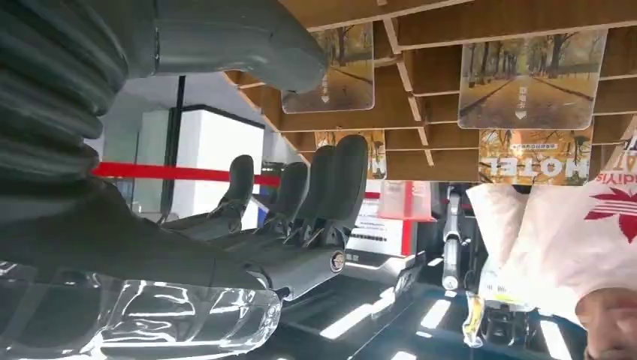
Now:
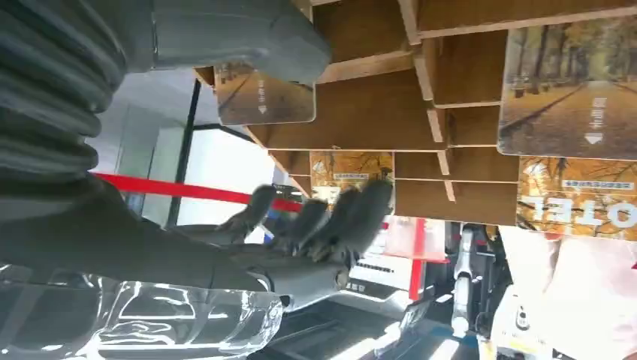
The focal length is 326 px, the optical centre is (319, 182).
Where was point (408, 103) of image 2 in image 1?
[394, 94]
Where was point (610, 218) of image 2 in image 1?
[542, 170]
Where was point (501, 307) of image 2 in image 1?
[487, 265]
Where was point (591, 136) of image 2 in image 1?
[519, 113]
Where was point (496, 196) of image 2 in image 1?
[464, 159]
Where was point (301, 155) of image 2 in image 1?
[307, 135]
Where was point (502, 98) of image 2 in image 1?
[460, 88]
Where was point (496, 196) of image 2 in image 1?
[465, 159]
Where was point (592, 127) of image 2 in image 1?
[519, 107]
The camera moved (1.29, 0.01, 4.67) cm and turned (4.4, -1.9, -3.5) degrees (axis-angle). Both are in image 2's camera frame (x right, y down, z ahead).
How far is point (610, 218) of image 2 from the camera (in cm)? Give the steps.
Same point in image 1: (542, 170)
Lens distortion: small
Corrected for the turn = (542, 170) rotated by (-4.4, 1.9, 3.5) degrees = (558, 209)
Parallax in x = 558 - 610 = -52 px
Pixels from centre = 558 - 319 = 239 px
Depth = (focal length * move right - pixels from centre * move ahead) / parallax = (326 * 1.29 - 239 * 4.67) / (-52) = (420.54 - 1116.13) / (-52) = -695.59 / (-52) = 13.4 cm
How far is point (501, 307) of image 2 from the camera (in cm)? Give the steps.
Same point in image 1: (487, 265)
Lens distortion: small
Corrected for the turn = (487, 265) rotated by (-4.4, 1.9, 3.5) degrees = (499, 305)
Parallax in x = 499 - 501 = -2 px, too small to triangulate
Depth ~ 165.9 cm
